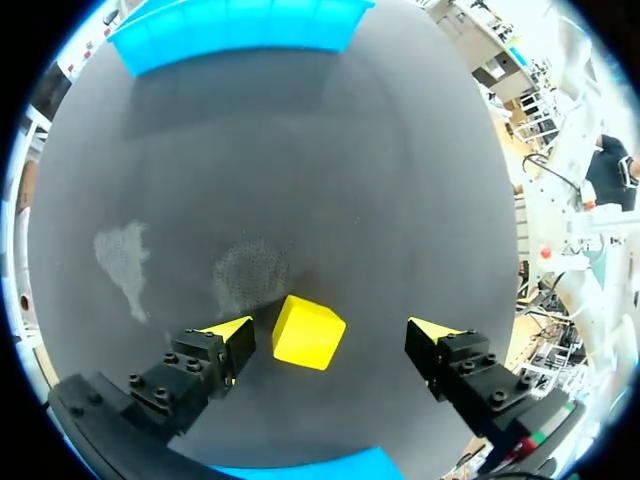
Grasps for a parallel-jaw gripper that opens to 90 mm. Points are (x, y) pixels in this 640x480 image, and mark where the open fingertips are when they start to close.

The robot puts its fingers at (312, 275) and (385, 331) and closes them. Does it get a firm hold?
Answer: No

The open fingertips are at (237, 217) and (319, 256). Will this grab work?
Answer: No

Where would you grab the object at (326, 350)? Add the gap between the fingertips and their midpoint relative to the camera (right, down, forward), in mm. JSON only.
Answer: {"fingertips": [[252, 290], [358, 326]], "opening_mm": 70, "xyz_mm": [-12, 40, 120]}

